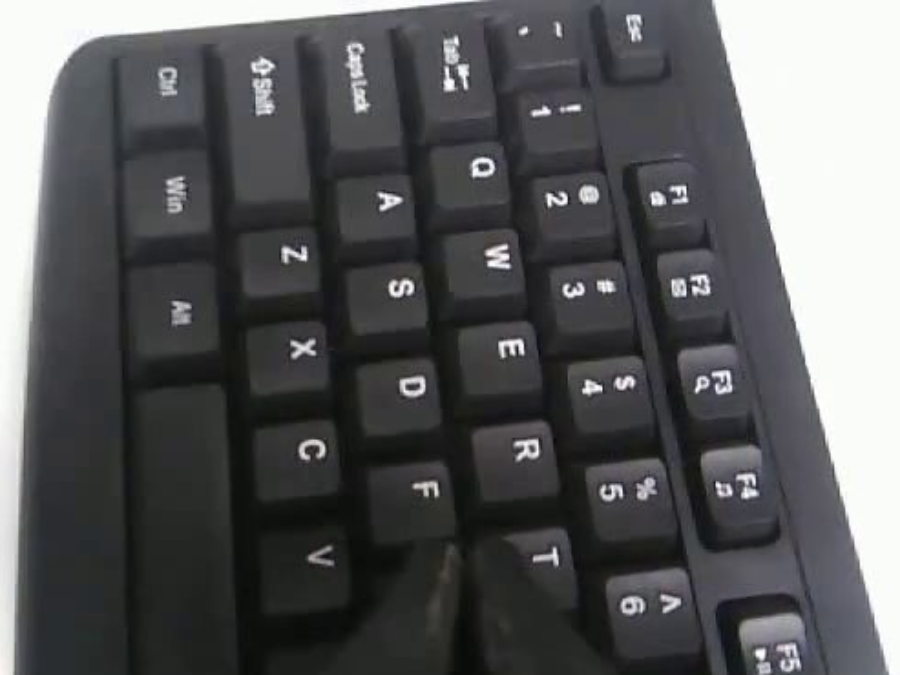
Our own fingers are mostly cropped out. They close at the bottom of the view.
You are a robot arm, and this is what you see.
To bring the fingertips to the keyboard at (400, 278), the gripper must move 0.011m to the left, 0.036m up and 0.065m forward.
